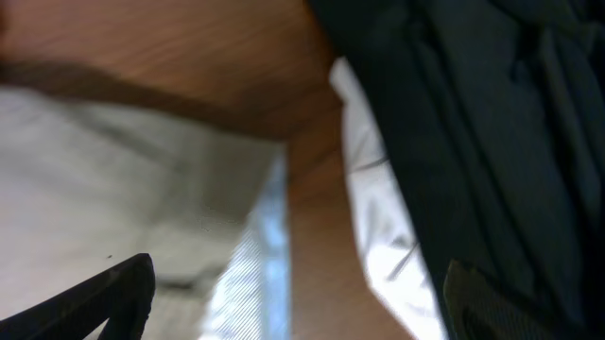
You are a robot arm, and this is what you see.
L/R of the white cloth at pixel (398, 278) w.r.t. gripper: Right.
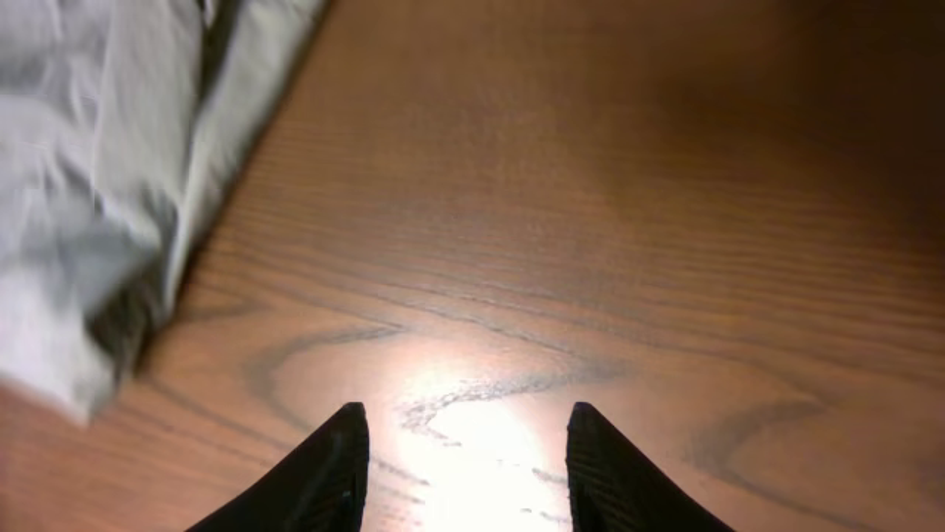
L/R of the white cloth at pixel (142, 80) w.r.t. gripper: Left.
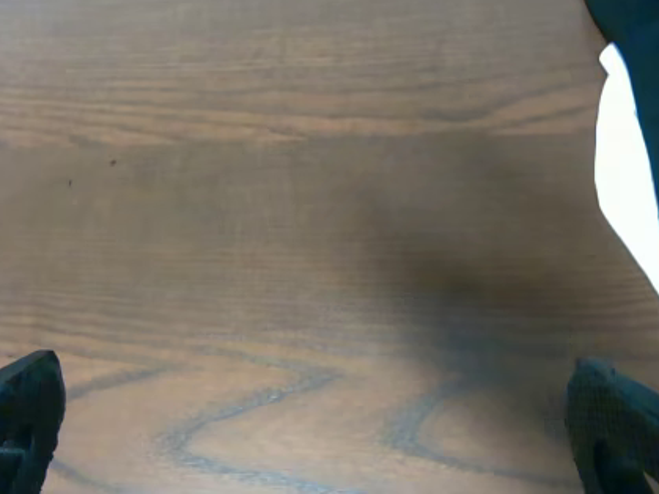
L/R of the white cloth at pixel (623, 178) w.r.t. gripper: Right.
